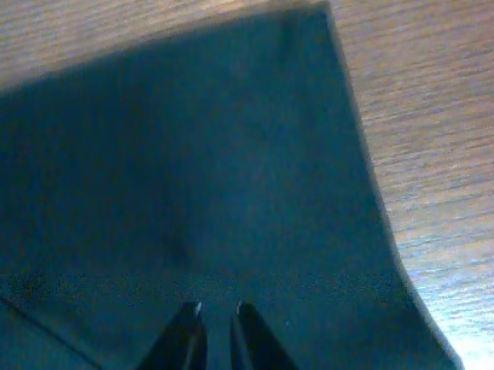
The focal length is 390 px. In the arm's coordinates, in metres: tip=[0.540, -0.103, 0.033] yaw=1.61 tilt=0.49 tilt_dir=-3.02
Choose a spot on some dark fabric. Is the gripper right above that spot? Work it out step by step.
Dark fabric: at (149, 186)
Going straight down, the gripper lands at: (221, 289)
Offset right in the picture ≈ -0.025 m
Offset up in the picture ≈ 0.035 m
Picture right, in the arm's axes = (cos(yaw), sin(yaw)) = (cos(1.61), sin(1.61)) = (-0.039, 0.999)
Picture up, in the arm's axes = (-sin(yaw), cos(yaw)) = (-0.999, -0.039)
Move = offset right × picture right + offset up × picture up = -0.025 × (-0.039, 0.999) + 0.035 × (-0.999, -0.039) = (-0.034, -0.026) m
Target = tip + move = (0.540, -0.103) + (-0.034, -0.026) = (0.506, -0.129) m
Distance to move = √((-0.034)² + (-0.026)²) = 0.043 m
Lined up (within 0.02 m)? 0.043 ≥ 0.02, so no
